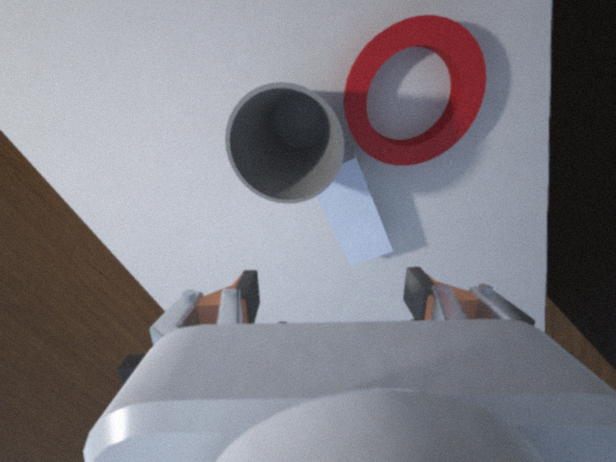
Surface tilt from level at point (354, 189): 0 degrees
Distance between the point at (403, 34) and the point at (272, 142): 133 millimetres
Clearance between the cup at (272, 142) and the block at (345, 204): 12 millimetres
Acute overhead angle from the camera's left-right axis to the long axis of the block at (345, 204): 64 degrees
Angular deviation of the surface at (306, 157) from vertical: 7 degrees
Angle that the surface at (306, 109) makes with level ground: 0 degrees
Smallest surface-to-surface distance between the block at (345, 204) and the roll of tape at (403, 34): 7 millimetres
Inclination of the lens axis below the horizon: 58 degrees
